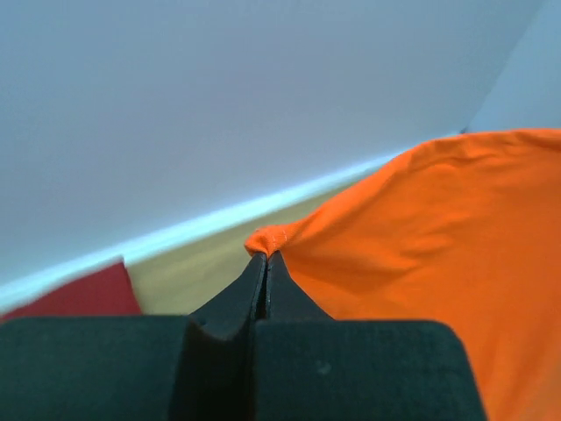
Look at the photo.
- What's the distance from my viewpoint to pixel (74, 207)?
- about 45.3 cm
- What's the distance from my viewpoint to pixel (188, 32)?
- about 37.4 cm
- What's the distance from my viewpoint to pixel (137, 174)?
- about 46.9 cm
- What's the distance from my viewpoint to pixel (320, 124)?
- about 59.1 cm
